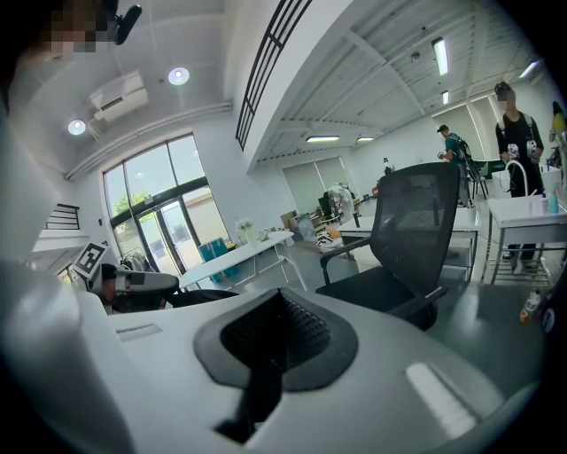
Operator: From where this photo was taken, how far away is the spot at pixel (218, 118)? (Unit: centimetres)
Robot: 362.6
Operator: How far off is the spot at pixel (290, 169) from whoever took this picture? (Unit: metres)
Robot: 4.761
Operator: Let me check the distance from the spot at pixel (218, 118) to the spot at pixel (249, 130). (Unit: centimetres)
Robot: 221.2
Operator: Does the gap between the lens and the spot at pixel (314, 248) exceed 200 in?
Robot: no
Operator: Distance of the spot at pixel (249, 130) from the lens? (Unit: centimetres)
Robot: 268.6
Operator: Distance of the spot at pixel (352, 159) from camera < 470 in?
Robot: yes
